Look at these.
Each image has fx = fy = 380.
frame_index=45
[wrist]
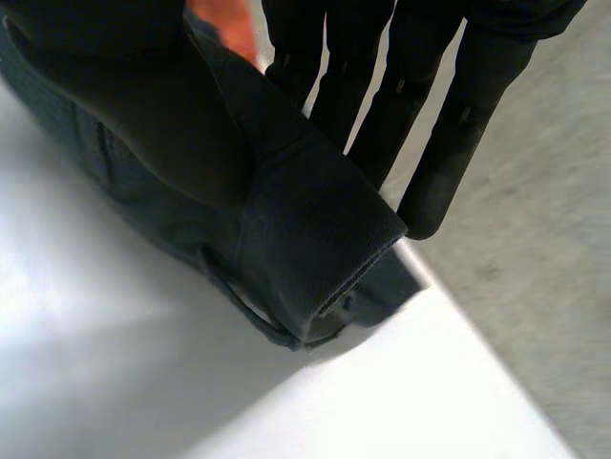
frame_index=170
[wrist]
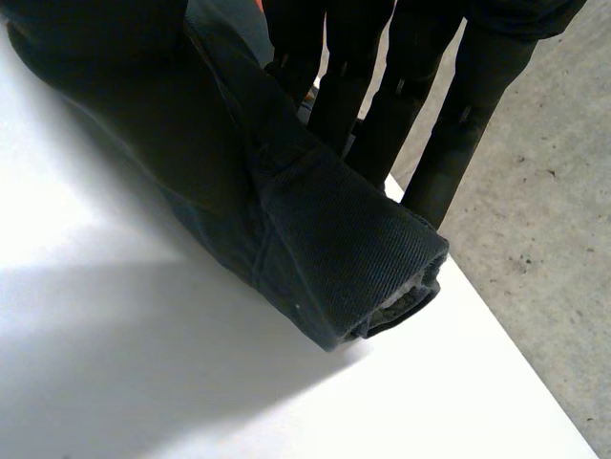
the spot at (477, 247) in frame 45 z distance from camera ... 59.2 centimeters.
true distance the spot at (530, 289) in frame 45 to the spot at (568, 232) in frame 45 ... 9.5 centimeters.
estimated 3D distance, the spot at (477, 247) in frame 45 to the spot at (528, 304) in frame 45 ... 10.8 centimeters.
